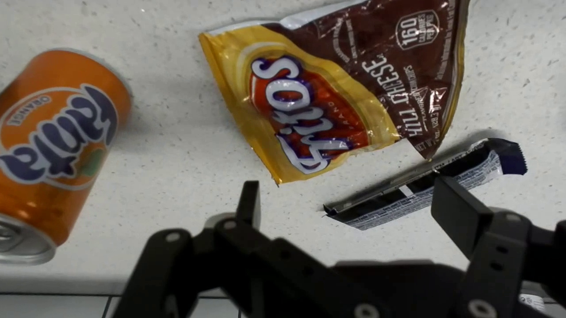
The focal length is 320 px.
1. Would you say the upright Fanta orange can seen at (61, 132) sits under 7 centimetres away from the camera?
No.
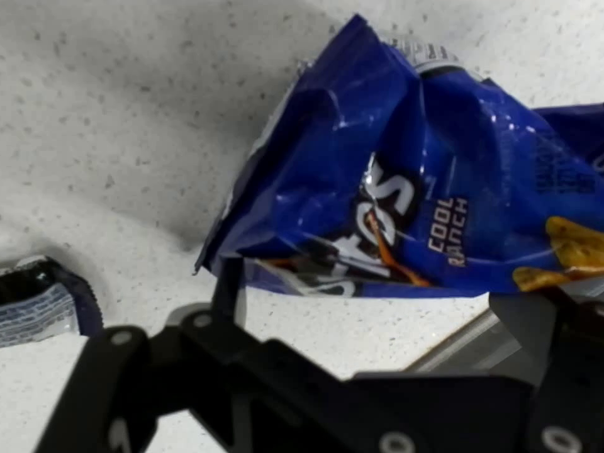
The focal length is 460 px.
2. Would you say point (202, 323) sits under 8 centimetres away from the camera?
No.
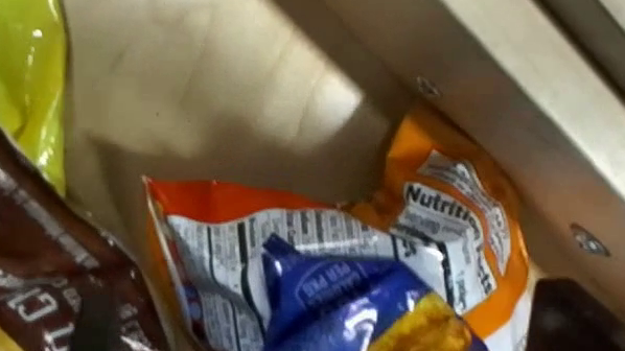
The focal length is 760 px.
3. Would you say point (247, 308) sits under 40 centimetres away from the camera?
Yes.
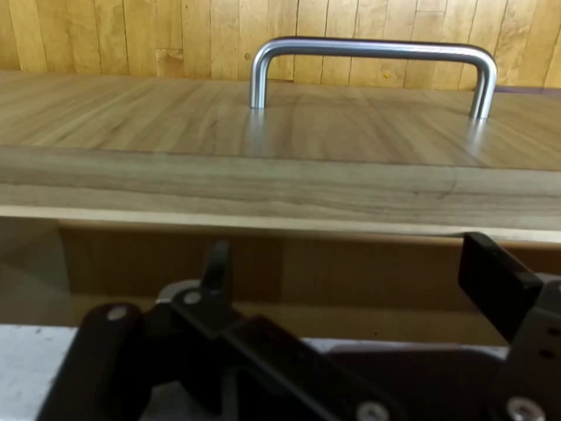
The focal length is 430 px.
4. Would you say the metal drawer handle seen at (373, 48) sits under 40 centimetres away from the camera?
Yes.
